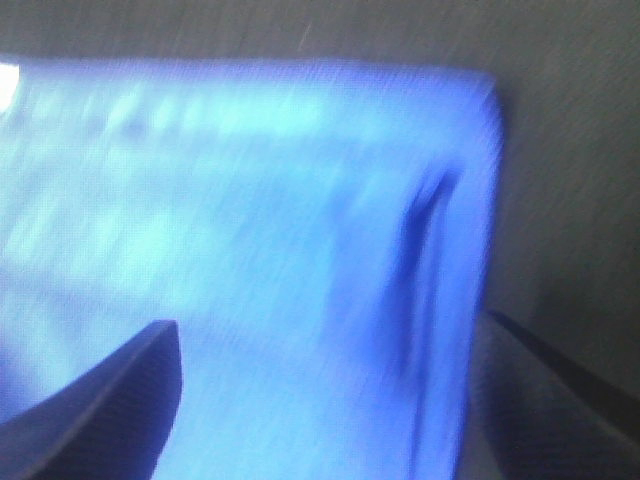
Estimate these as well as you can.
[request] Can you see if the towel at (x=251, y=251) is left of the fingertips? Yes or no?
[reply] Yes
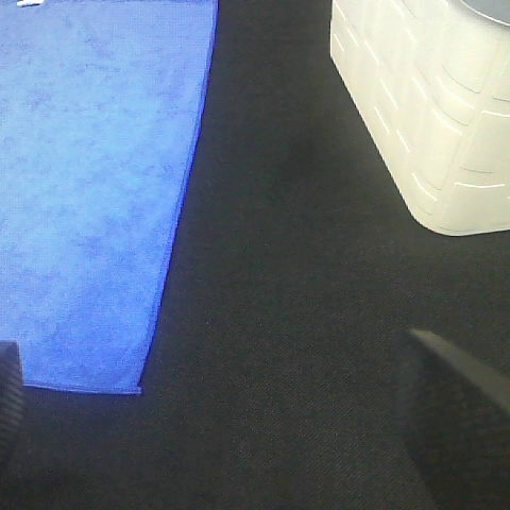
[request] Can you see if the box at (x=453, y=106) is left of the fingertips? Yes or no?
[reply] No
